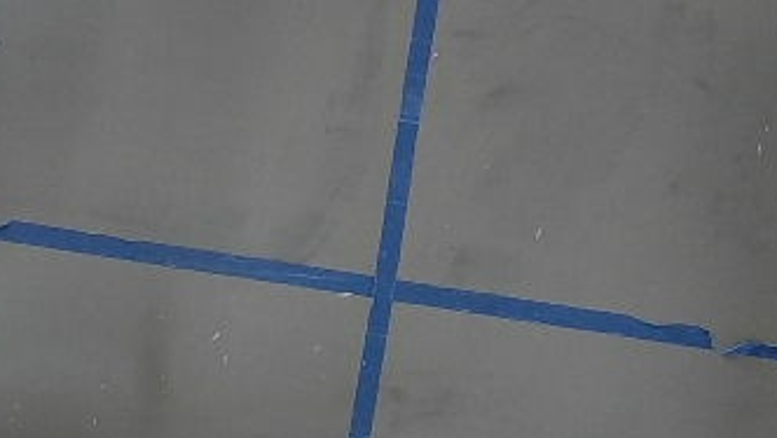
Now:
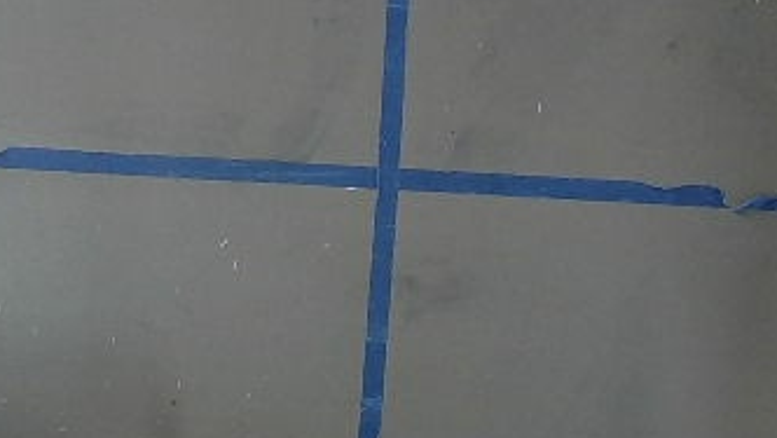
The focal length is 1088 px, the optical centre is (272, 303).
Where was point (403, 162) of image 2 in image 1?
[400, 274]
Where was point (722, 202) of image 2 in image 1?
[709, 344]
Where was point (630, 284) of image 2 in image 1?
[614, 416]
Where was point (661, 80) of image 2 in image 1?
[659, 219]
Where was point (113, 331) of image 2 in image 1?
[95, 414]
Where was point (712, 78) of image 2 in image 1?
[709, 222]
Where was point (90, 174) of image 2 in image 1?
[89, 255]
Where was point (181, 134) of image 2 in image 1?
[183, 225]
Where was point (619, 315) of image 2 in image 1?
out of view
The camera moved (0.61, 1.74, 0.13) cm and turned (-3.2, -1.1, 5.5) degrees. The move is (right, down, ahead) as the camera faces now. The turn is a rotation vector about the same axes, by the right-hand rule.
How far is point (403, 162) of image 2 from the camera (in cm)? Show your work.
Match in image 1: (400, 274)
Lens distortion: small
With the camera's turn undone = (400, 274) rotated by (3.2, 1.1, -5.5) degrees = (415, 200)
Shift in y = 200 − 162 = 38 px
Pixels from centre = 200 − 303 = -103 px
Depth = (focal length × move down − pixels from centre × move ahead) ÷ shift = (1088 × 1.74 − (-103) × 0.13) ÷ 38 = (1893.12 − (-13.39)) ÷ 38 = 1906.51 ÷ 38 = 50.2 cm
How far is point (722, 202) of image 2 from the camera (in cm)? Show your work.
Match in image 1: (709, 344)
Lens distortion: small
With the camera's turn undone = (709, 344) rotated by (3.2, 1.1, -5.5) degrees = (733, 240)
Shift in y = 240 − 202 = 38 px
Pixels from centre = 240 − 303 = -63 px
Depth = (focal length × move down − pixels from centre × move ahead) ÷ shift = (1088 × 1.74 − (-63) × 0.13) ÷ 38 = (1893.12 − (-8.19)) ÷ 38 = 1901.31 ÷ 38 = 50.0 cm
